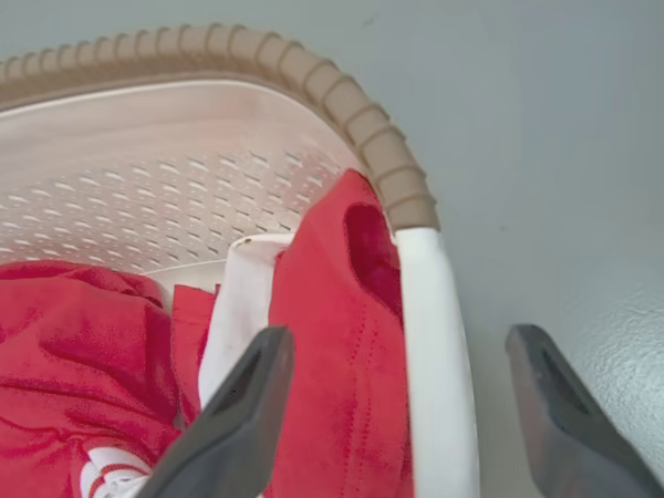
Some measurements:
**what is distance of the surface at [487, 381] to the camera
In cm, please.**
22.2 cm.

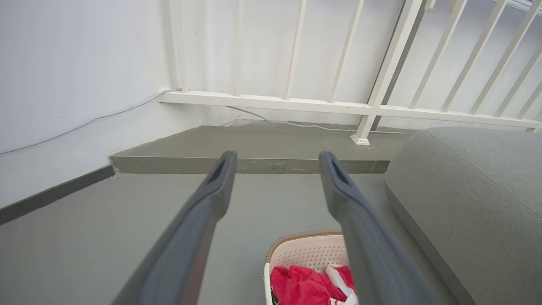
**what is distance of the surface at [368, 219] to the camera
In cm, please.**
6.9 cm.

